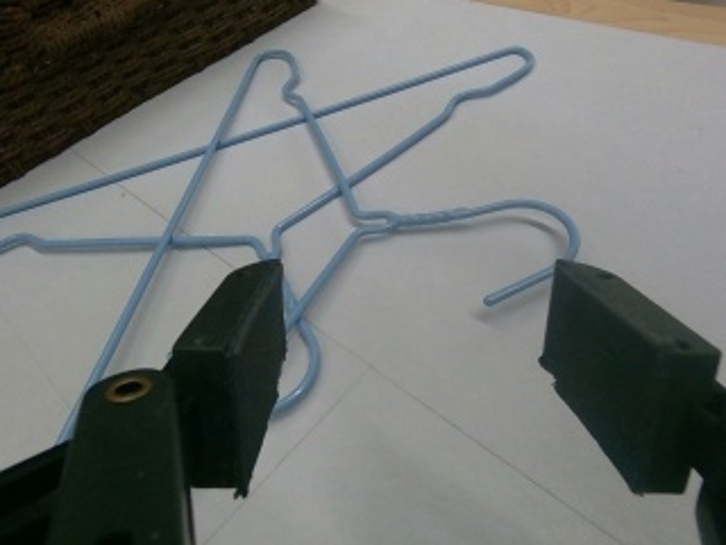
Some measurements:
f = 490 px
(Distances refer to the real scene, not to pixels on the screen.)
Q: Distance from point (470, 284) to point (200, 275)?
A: 13.0 centimeters.
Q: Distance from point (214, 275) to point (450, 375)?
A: 12.4 centimeters.
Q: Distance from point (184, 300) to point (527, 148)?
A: 19.5 centimeters.
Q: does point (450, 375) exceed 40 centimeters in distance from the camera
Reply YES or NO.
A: NO.
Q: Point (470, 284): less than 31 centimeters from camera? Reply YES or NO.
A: YES.
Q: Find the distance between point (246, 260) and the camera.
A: 24.5 centimeters.
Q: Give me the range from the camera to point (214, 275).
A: 24.1 centimeters.
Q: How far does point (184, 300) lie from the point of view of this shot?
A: 23.4 centimeters.
